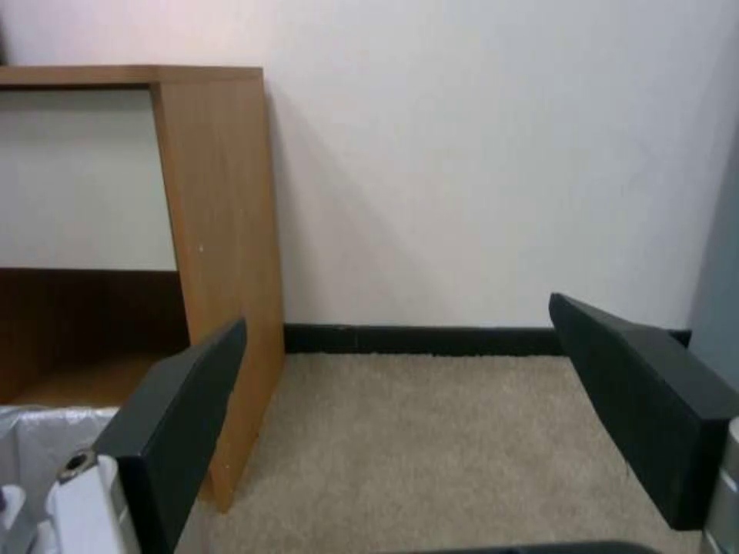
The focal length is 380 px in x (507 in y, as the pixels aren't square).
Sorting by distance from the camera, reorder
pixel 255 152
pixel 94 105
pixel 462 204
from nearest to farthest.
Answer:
pixel 94 105
pixel 255 152
pixel 462 204

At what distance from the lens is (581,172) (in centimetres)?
70.3

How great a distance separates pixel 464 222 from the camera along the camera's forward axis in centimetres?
74.2

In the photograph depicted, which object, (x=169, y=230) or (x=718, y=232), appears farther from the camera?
(x=718, y=232)

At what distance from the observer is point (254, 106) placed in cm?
62.1

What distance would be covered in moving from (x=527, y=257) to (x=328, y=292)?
41.5 cm

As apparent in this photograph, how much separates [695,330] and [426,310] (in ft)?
1.733

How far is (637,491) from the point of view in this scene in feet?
1.877

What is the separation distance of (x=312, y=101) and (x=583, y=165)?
514 mm

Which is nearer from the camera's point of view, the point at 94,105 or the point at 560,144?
the point at 94,105

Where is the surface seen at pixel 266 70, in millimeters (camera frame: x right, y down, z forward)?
(-188, -274, 671)

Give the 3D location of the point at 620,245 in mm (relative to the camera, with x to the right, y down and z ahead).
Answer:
(498, -42, 742)

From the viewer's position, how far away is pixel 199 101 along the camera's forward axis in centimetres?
44.4

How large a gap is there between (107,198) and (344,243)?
430mm

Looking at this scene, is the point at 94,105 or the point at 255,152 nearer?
the point at 94,105

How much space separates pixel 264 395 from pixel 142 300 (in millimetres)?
329

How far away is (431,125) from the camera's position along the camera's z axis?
68.9cm

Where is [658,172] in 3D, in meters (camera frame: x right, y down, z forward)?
(0.540, -0.142, 0.697)

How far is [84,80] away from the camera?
13.85 inches

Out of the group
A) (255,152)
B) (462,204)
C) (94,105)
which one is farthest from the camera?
(462,204)

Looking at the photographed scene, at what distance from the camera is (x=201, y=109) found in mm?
447

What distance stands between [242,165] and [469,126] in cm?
40.2

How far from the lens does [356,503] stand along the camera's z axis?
557 millimetres
